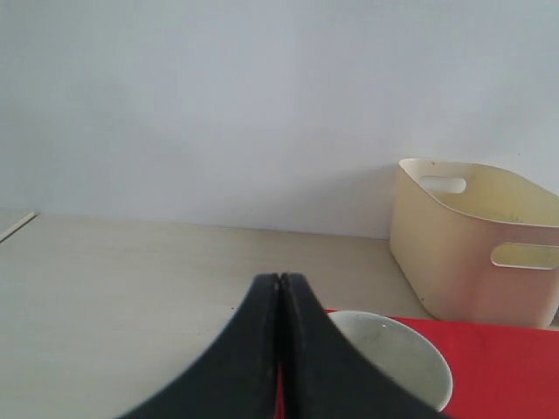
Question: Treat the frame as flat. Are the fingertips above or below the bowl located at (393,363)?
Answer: above

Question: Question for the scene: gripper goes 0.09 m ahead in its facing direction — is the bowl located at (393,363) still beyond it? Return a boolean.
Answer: true

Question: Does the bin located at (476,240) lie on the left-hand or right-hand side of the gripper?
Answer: right

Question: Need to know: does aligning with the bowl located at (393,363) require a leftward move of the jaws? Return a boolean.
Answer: false

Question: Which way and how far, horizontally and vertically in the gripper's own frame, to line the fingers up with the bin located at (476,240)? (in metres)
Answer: 0.211 m right, 0.142 m down

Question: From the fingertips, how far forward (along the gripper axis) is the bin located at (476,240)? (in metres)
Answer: ~0.316 m

